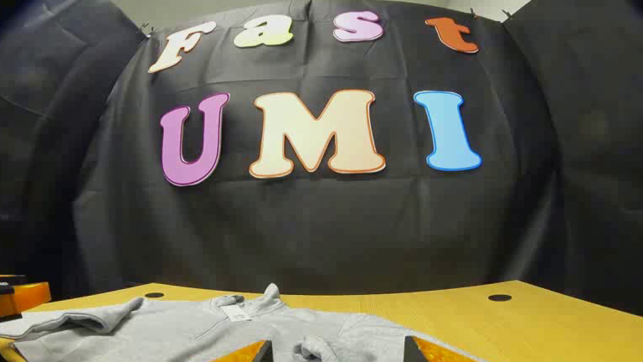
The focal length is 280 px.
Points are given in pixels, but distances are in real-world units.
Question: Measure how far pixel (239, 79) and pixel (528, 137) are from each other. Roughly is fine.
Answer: approximately 952 mm

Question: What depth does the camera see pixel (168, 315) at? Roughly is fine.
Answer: approximately 369 mm

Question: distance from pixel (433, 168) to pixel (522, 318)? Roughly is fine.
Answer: approximately 476 mm

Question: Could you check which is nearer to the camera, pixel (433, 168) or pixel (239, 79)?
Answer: pixel (433, 168)

